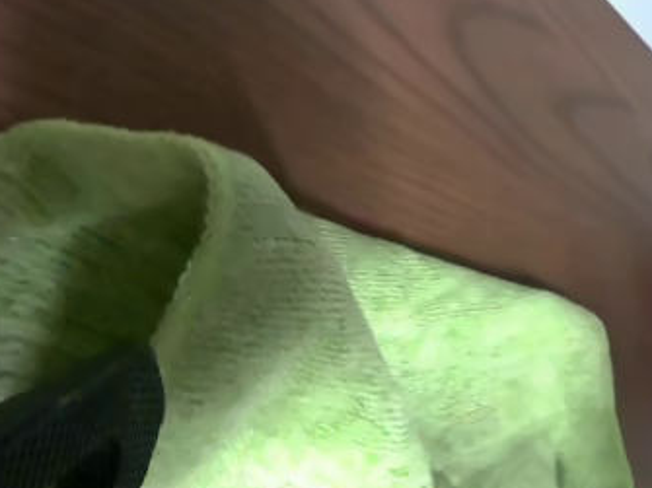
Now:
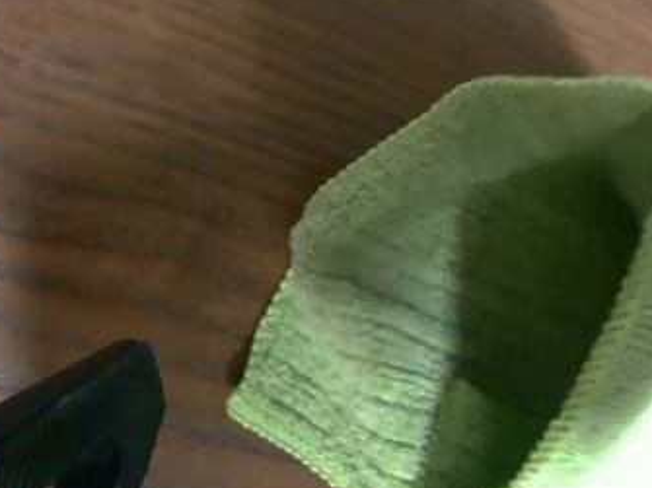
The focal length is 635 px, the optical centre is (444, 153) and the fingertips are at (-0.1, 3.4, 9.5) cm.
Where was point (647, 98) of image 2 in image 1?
[192, 156]
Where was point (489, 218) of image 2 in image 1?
[98, 262]
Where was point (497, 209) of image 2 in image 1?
[110, 251]
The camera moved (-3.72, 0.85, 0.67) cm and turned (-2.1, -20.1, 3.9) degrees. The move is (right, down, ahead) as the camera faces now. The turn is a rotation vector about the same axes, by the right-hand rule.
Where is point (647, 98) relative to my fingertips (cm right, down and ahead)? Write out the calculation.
In image 1: (192, 156)
Lens distortion: small
Corrected for the turn = (192, 156) rotated by (2.1, 20.1, -3.9) degrees = (427, 142)
Disparity in x = 427 - 647 = -220 px
Pixels from centre = 427 - 444 = -17 px
Depth = (focal length * move right - pixels from centre * move ahead) / disparity = (635 * (-3.72) - (-17) * 0.67) / (-220) = (-2362.2 - (-11.39)) / (-220) = -2350.81 / (-220) = 10.7 cm
Right of the camera = (x - centre x) * depth / focal length = (647 - 444) * 10.7 / 635 = 3.4 cm
Down from the camera = (y - centre y) * depth / focal length = (98 - 153) * 10.7 / 635 = -0.9 cm
Offset = (right, down, depth) - fingertips = (3.4, -0.9, 10.7) - (-0.1, 3.4, 9.5) = (3.5, -4.3, 1.2) cm
Between the fingers? no
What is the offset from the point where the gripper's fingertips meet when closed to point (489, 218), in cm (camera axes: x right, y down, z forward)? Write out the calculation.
In image 1: (98, 262)
Lens distortion: small
Corrected for the turn = (98, 262) rotated by (2.1, 20.1, -3.9) degrees = (356, 241)
Disparity in x = 356 - 489 = -133 px
Pixels from centre = 356 - 444 = -88 px
Depth = (focal length * move right - pixels from centre * move ahead) / disparity = (635 * (-3.72) - (-88) * 0.67) / (-133) = (-2362.2 - (-58.96)) / (-133) = -2303.24 / (-133) = 17.3 cm
Right of the camera = (x - centre x) * depth / focal length = (489 - 444) * 17.3 / 635 = 1.2 cm
Down from the camera = (y - centre y) * depth / focal length = (218 - 153) * 17.3 / 635 = 1.8 cm
Offset = (right, down, depth) - fingertips = (1.2, 1.8, 17.3) - (-0.1, 3.4, 9.5) = (1.3, -1.6, 7.8) cm
Between the fingers? no
